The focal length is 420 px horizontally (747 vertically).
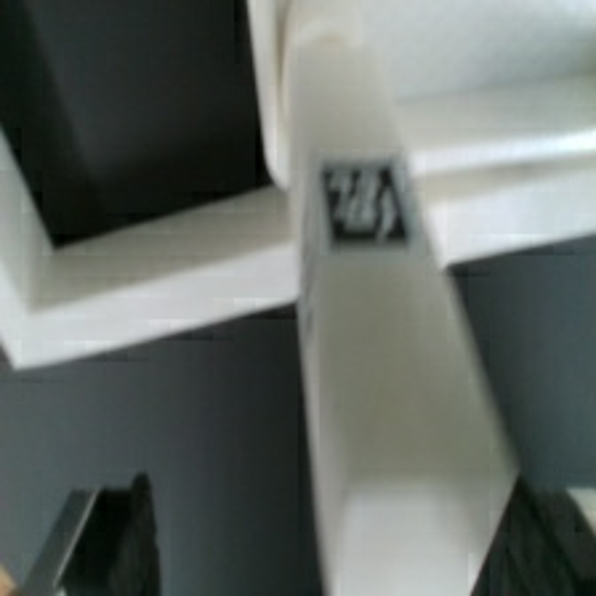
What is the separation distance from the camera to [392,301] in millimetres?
93

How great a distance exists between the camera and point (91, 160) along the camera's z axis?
0.680ft

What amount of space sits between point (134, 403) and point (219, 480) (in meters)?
0.071

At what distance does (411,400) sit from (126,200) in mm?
178

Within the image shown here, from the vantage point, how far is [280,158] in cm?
18.1

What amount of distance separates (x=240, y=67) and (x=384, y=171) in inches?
3.86

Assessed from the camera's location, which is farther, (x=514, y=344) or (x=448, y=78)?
(x=514, y=344)

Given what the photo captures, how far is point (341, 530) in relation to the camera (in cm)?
7.8

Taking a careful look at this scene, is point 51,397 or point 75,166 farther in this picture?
point 51,397

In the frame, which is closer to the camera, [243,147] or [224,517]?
[243,147]

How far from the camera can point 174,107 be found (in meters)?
0.196

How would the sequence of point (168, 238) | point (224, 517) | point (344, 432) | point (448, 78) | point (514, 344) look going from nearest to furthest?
point (344, 432) → point (448, 78) → point (168, 238) → point (514, 344) → point (224, 517)

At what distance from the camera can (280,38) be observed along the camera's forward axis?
0.167m

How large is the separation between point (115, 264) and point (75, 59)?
0.056 meters

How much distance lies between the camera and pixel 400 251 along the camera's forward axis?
99 mm

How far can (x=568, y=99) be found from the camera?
184 mm

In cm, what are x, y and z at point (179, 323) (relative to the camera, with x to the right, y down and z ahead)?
(-6.1, 0.8, 20.9)

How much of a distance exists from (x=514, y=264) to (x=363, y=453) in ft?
0.621

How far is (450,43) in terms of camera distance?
0.183 metres

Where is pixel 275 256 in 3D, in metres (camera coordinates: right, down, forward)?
(-0.012, -0.009, 0.194)

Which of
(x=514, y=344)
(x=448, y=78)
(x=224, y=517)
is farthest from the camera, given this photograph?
(x=224, y=517)

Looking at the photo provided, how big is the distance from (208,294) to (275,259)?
34 millimetres

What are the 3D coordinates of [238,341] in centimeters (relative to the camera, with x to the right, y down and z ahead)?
(-3.9, 1.7, 25.7)
